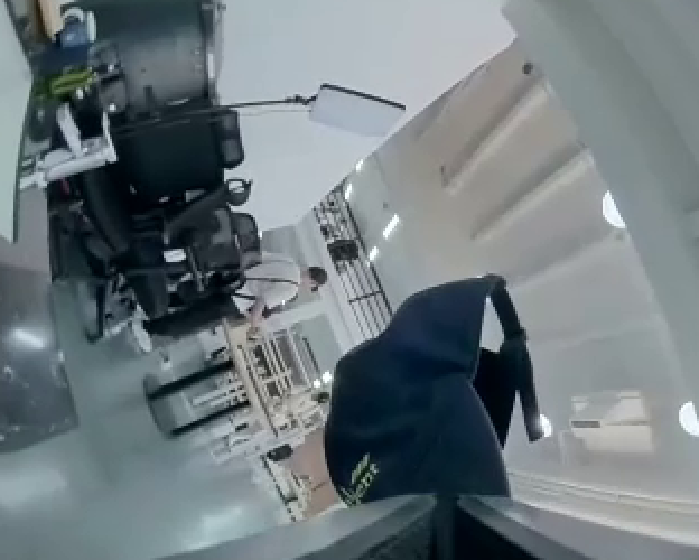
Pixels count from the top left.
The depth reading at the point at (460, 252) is 720 cm.
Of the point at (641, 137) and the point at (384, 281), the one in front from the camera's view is the point at (641, 137).
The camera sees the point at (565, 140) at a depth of 464 cm.
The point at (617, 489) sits 358 cm from the camera.
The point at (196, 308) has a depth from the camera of 291 cm.
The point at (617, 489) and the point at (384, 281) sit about 601 cm from each other.
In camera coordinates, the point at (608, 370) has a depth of 436 cm.
